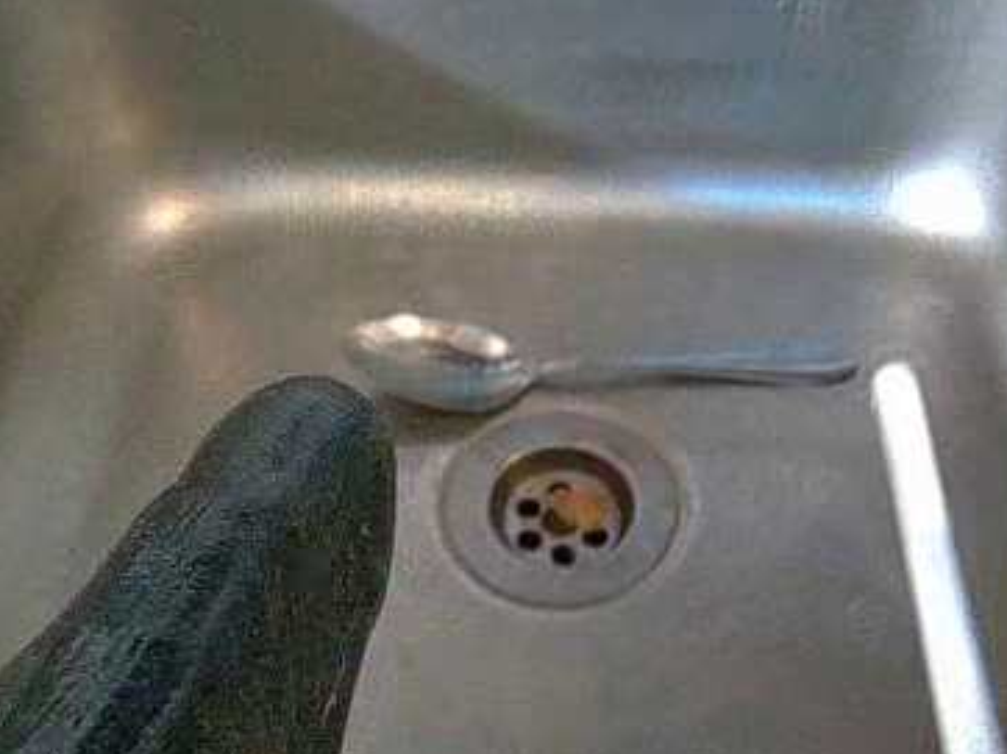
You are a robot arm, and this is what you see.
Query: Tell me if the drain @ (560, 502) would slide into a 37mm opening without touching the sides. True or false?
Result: false
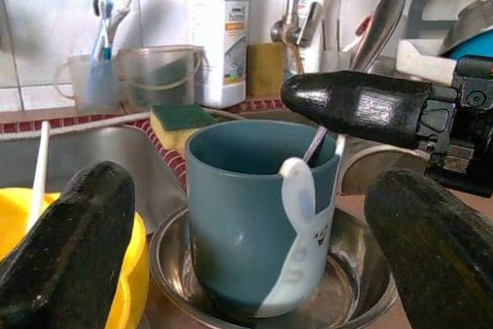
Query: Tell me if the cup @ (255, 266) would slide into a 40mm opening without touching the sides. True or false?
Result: false
